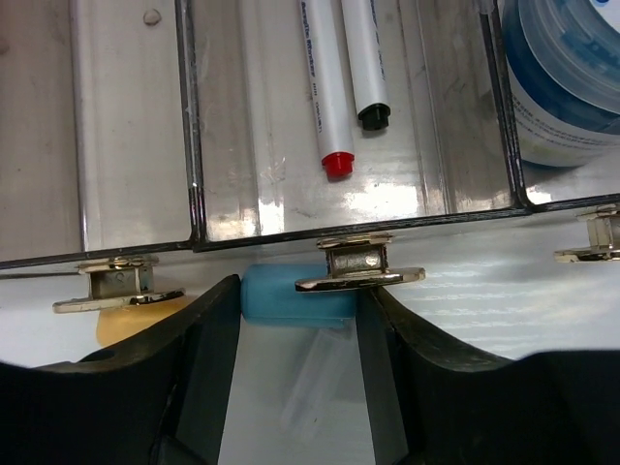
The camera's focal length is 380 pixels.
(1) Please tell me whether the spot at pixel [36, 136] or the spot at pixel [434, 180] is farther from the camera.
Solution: the spot at pixel [36, 136]
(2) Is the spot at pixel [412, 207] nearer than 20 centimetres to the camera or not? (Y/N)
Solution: Y
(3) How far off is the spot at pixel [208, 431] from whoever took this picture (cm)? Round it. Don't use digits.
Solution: ten centimetres
